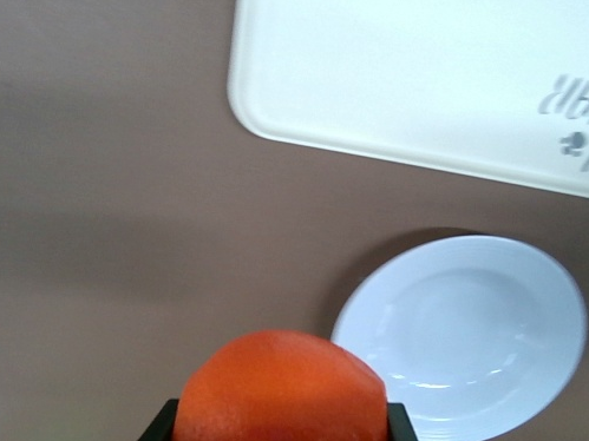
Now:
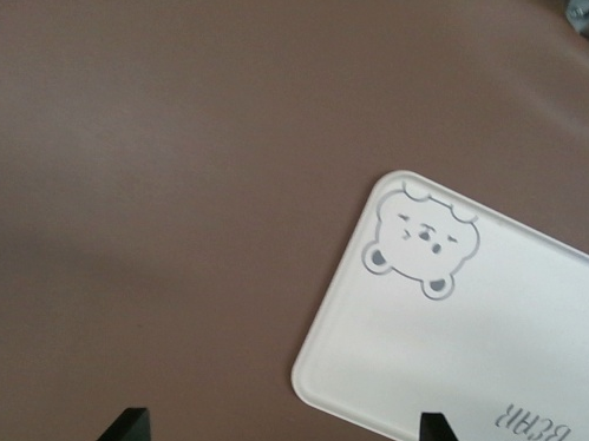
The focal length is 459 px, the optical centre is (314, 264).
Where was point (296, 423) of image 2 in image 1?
[261, 172]
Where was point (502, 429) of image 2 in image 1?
[550, 117]
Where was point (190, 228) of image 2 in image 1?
out of view
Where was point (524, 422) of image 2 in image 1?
[584, 99]
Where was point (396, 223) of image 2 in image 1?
out of view
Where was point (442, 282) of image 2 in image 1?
out of view
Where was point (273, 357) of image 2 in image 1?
[200, 84]
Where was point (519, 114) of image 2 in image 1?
out of view
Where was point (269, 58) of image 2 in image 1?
out of view
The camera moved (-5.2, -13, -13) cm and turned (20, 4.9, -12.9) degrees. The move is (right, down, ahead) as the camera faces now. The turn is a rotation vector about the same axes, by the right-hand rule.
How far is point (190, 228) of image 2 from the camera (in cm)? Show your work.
In image 1: out of view, so can't triangulate
Estimated depth: about 47.5 cm
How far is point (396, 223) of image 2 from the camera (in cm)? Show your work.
In image 1: out of view, so can't triangulate
Estimated depth: about 48.1 cm
